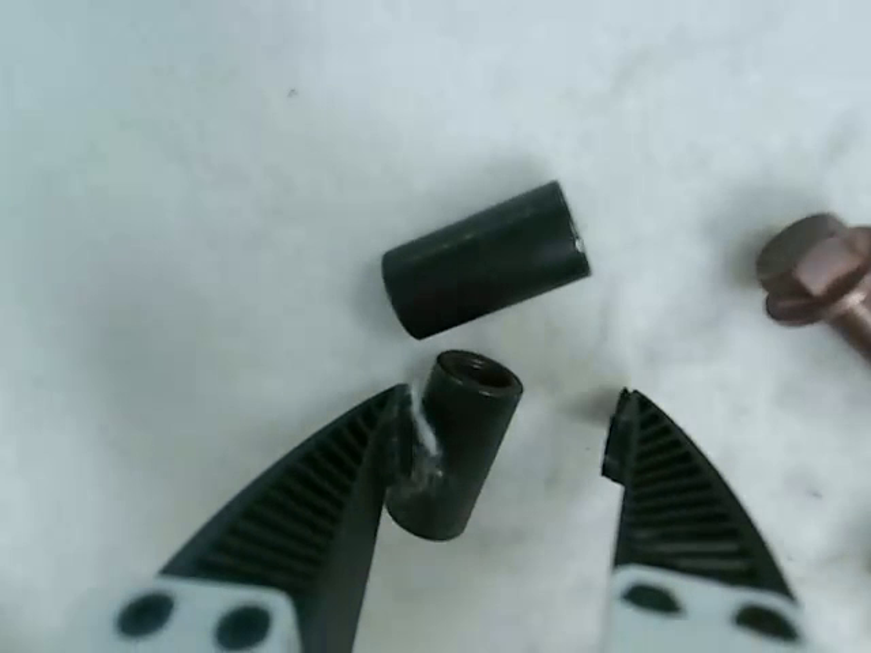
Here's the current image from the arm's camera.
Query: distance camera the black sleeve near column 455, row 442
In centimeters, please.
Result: Approximately 12.7 centimeters.
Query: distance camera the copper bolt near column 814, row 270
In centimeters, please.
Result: Approximately 11.9 centimeters.
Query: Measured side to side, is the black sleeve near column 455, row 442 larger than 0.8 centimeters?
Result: Yes
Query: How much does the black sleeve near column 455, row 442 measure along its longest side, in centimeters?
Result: Best guess, 4.2 centimeters.
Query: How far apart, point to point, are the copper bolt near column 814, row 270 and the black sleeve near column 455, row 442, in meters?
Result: My estimate is 0.078 meters.
